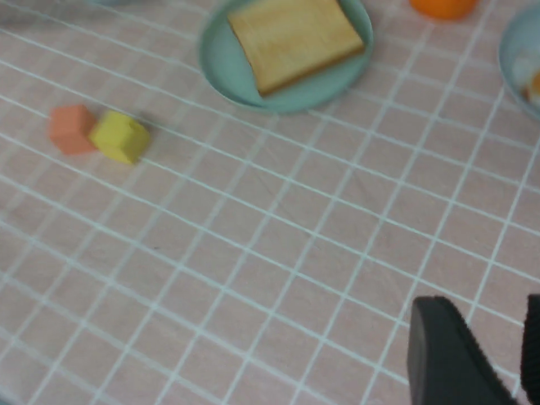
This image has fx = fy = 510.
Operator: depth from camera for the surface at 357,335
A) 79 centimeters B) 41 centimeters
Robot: B
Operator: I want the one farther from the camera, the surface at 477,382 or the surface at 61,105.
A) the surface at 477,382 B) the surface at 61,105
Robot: B
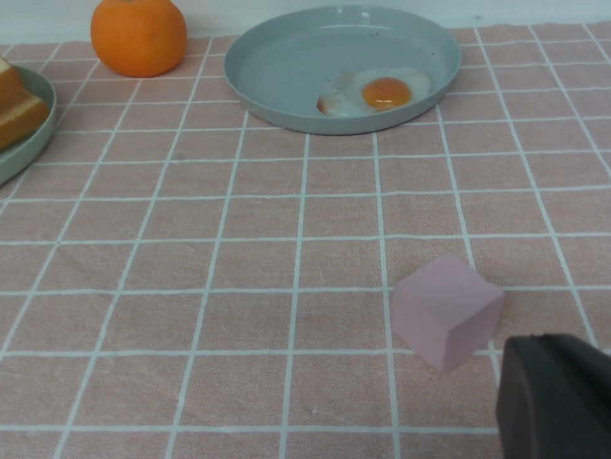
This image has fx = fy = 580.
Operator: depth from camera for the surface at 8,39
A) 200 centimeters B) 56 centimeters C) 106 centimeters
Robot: B
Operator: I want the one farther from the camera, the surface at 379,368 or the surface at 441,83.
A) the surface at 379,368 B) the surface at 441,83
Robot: B
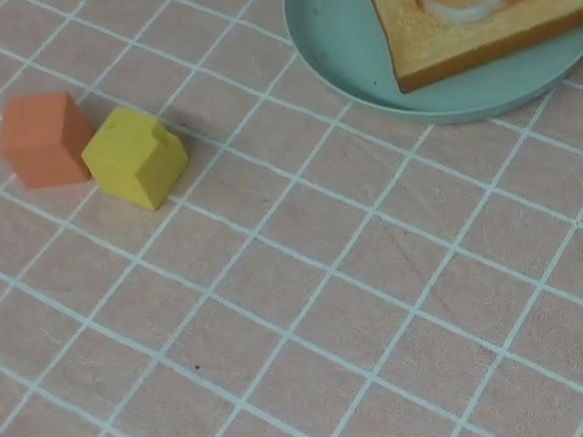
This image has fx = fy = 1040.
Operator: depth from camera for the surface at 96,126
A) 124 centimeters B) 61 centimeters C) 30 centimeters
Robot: B
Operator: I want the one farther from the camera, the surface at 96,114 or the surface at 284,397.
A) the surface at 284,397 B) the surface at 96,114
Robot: B
